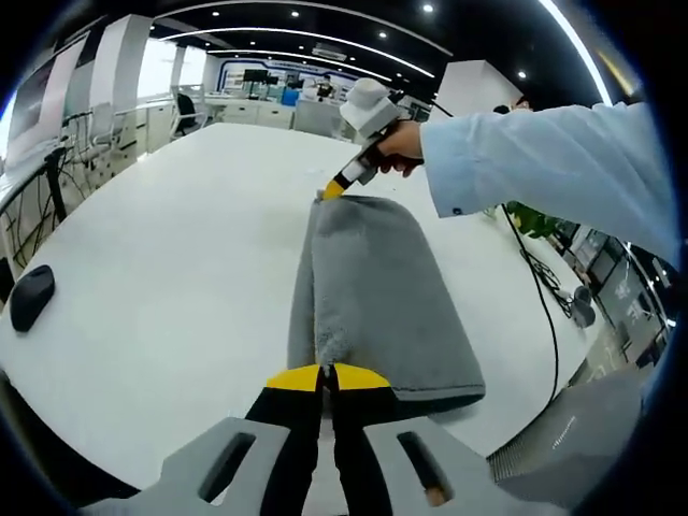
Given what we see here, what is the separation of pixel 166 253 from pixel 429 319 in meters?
0.29

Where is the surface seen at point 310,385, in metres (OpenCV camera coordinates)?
(-0.011, 0.052, 0.086)

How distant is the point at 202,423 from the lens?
106 millimetres

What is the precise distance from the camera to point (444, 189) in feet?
0.74

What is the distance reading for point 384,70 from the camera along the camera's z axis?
14.740 feet

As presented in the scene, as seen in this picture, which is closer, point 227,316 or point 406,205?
point 227,316

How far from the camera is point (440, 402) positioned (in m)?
0.14

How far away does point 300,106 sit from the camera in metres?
2.03

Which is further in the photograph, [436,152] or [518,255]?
[518,255]

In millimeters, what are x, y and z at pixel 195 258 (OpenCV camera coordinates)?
(-154, -4, 215)

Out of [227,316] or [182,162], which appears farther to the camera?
[182,162]

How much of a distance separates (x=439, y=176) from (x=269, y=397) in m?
0.25

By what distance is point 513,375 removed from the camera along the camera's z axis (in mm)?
200

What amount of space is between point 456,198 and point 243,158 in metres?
0.48

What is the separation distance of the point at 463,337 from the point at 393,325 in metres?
0.08

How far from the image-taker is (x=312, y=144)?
30.11 inches

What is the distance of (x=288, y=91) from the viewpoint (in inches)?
106.45
